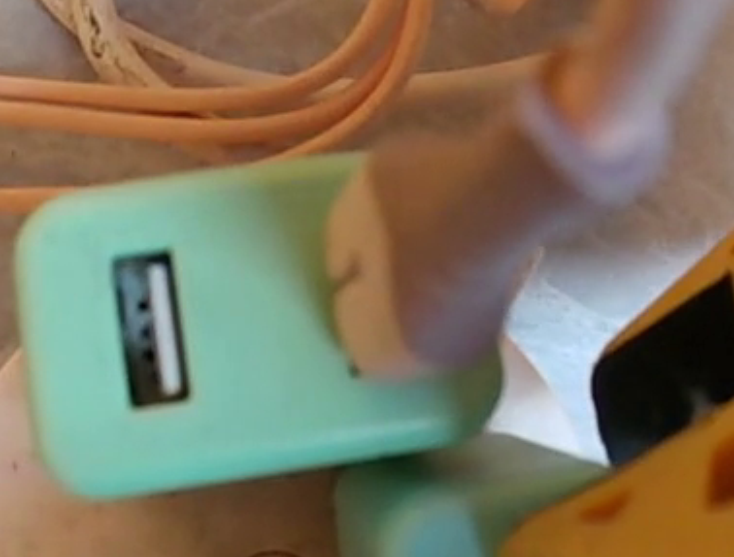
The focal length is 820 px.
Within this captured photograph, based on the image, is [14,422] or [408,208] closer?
[408,208]

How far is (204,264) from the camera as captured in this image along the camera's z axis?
6.5 centimetres

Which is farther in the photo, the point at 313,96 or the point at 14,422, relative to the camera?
the point at 313,96

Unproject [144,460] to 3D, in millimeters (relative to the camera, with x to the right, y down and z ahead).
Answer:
(-17, 14, 62)

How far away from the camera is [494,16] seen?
0.15 m

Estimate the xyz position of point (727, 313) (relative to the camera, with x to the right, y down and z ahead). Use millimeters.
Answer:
(41, 3, 86)

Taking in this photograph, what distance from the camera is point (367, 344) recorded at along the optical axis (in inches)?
2.53

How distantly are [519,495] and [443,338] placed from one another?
1.7 cm

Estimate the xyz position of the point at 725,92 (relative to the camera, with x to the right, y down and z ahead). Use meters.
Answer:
(0.078, -0.043, 0.163)

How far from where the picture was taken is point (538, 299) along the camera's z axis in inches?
5.87

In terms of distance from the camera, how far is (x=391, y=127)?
148 mm

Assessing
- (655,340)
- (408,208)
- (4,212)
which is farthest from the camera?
(4,212)

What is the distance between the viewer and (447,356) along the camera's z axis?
6.5cm

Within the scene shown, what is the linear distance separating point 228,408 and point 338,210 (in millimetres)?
18

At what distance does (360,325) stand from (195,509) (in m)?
0.05

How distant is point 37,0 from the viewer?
140 mm

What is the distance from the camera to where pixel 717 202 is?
15.9 centimetres

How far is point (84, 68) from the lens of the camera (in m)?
0.14

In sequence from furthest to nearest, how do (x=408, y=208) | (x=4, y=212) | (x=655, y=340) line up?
(x=4, y=212), (x=655, y=340), (x=408, y=208)

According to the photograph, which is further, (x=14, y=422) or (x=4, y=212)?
(x=4, y=212)

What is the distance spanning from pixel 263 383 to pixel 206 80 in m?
0.09
